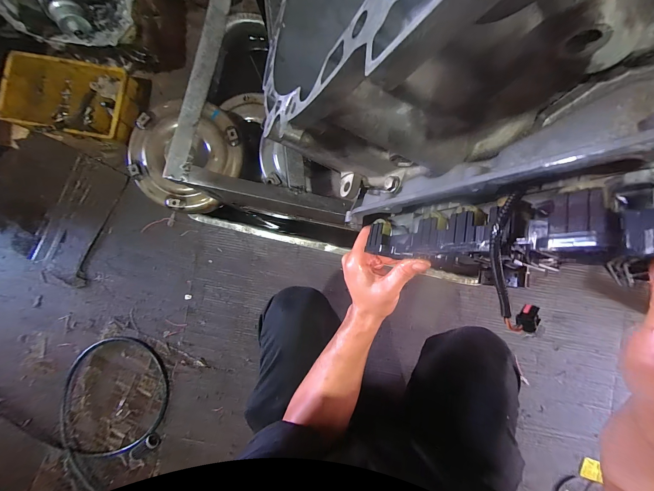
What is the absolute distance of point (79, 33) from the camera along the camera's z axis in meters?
0.684

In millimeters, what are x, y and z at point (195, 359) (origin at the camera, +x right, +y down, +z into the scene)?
(-404, 349, 846)

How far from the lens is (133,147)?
61.3cm

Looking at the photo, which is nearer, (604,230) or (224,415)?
(604,230)

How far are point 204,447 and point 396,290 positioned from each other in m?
0.951

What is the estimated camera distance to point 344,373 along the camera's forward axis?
0.383 metres

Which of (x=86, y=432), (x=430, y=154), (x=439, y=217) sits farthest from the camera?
(x=86, y=432)

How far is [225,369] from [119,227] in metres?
0.570

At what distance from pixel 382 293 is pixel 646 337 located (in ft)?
0.631

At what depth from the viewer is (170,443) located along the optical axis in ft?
2.883

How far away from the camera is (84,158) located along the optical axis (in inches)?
34.73

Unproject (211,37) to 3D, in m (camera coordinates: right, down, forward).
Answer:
(-0.170, -0.305, 0.403)

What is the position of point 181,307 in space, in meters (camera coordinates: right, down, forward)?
(-0.450, 0.193, 0.852)

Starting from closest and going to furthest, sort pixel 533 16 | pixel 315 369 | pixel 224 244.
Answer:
pixel 533 16
pixel 315 369
pixel 224 244

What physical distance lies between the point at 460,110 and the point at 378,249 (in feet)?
0.465

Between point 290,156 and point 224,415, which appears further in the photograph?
point 224,415

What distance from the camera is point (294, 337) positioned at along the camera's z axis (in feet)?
1.528

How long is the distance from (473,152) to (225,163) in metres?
0.537

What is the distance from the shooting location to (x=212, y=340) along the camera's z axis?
0.844 meters

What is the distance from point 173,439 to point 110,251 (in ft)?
2.082

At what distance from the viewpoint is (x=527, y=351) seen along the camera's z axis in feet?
2.445

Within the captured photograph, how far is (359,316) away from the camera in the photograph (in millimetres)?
353

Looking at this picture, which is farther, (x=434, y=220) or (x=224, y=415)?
(x=224, y=415)
